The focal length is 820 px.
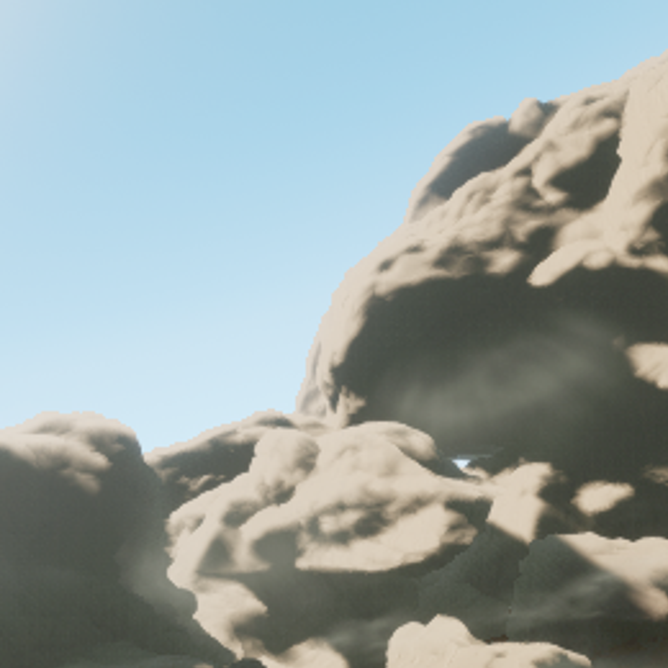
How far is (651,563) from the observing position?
282 ft

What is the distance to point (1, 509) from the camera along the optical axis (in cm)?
6781

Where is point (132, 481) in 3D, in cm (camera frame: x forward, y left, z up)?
(7658, 1976, -1408)

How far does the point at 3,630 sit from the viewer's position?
57.8 meters

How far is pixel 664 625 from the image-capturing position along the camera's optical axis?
81.0 metres

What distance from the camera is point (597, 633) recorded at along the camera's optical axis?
8348 cm

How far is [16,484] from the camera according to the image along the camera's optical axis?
70.4m

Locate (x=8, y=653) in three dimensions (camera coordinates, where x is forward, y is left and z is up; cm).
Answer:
(5774, 2399, -2333)

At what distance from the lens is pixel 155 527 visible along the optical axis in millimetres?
78392

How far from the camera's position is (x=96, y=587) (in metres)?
66.2

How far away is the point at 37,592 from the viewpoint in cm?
6231
